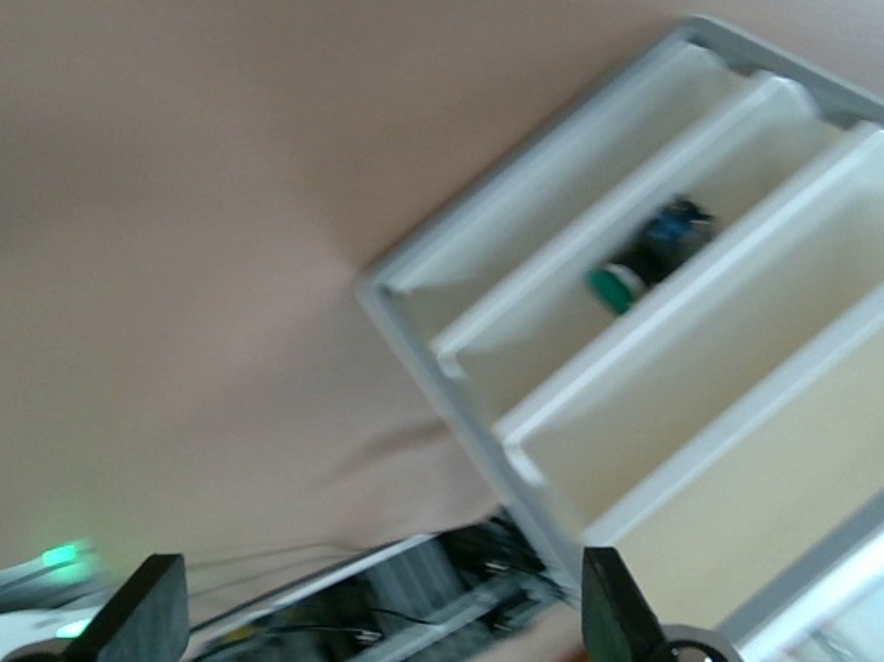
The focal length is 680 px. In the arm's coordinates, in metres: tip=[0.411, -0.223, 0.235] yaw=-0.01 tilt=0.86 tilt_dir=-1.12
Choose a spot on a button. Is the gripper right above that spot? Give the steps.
Button: at (646, 252)
Going straight down, the gripper lands at: (160, 108)
Offset right in the image ≈ 0.231 m
Offset up in the image ≈ -0.115 m
Image right, in the arm's axes = (cos(yaw), sin(yaw)) = (cos(-0.01), sin(-0.01)) = (1.000, -0.010)
Image up, in the arm's axes = (-sin(yaw), cos(yaw)) = (0.010, 1.000)
Move = offset right × image right + offset up × image up = 0.231 × (1.000, -0.010) + (-0.115) × (0.010, 1.000) = (0.230, -0.117) m
Goal = tip + move = (0.411, -0.223) + (0.230, -0.117) = (0.641, -0.340) m
Length of the move = √(0.230² + (-0.117)²) = 0.258 m
Lined up (within 0.02 m)? 0.258 ≥ 0.02, so no
